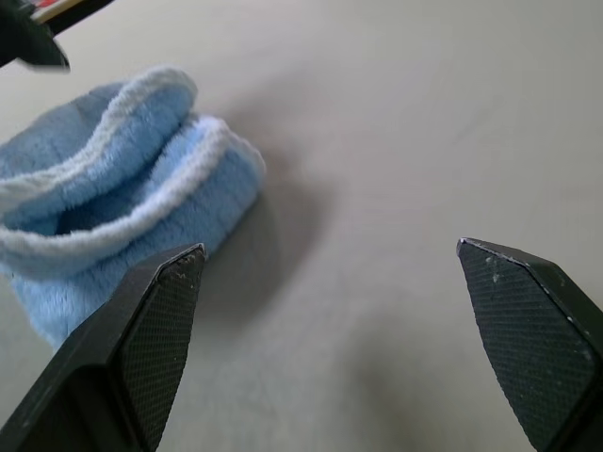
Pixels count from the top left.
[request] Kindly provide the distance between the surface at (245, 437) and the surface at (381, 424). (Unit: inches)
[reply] 1.8 inches
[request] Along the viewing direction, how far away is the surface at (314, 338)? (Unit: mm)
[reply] 136 millimeters
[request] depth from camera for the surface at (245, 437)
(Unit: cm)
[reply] 12.3 centimeters
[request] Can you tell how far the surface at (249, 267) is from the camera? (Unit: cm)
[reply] 16.5 centimeters
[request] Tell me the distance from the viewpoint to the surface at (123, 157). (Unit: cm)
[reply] 16.0 centimeters
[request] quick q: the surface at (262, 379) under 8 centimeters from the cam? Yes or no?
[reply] no
